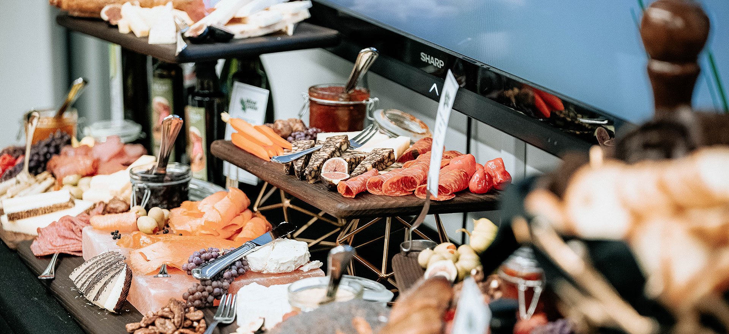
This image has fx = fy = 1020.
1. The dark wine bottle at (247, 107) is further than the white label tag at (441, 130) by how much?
0.61 meters
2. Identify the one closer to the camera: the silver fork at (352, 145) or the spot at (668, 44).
The spot at (668, 44)
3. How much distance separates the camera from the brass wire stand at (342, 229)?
1.64 meters
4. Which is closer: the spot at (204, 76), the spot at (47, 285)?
The spot at (47, 285)
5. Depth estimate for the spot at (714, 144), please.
0.92 meters
